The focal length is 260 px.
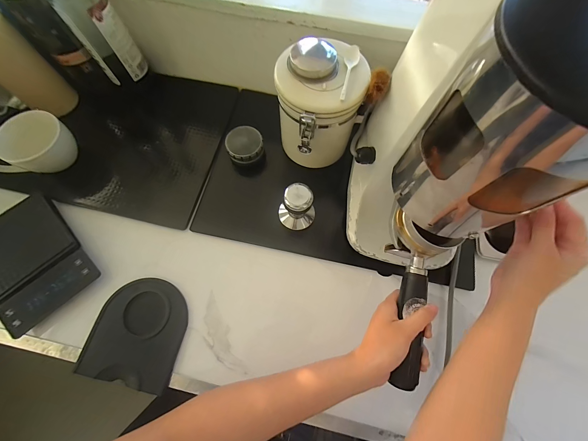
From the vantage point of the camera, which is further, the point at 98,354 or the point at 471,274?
the point at 471,274

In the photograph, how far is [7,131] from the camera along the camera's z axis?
1.258 ft

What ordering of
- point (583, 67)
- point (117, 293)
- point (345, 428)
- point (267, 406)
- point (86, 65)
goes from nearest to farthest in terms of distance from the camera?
1. point (583, 67)
2. point (267, 406)
3. point (345, 428)
4. point (117, 293)
5. point (86, 65)

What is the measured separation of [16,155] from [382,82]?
54.9 centimetres

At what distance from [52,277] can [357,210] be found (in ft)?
1.486

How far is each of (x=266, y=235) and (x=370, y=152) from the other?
235 millimetres

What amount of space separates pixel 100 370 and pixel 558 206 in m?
0.574

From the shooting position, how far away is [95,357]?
0.346 m

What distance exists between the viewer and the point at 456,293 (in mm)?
390

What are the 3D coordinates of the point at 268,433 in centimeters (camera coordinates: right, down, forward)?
(-2.6, 21.4, 25.9)

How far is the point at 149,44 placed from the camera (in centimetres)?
45.0

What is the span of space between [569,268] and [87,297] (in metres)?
0.601

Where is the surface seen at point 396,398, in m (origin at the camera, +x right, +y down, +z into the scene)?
(0.149, 0.259, 0.375)

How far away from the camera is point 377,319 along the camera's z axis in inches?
11.82

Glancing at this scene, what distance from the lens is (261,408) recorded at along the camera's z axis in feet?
0.831

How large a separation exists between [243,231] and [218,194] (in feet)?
0.257

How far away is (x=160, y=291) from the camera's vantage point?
385mm

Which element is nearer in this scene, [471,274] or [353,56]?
[353,56]

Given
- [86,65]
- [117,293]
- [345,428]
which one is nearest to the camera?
[345,428]

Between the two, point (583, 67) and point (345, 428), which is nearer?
point (583, 67)

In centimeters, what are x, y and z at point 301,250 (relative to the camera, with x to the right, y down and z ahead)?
(1.4, 5.6, 48.3)

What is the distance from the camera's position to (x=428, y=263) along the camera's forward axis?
379 millimetres

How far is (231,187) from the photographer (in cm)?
45.7
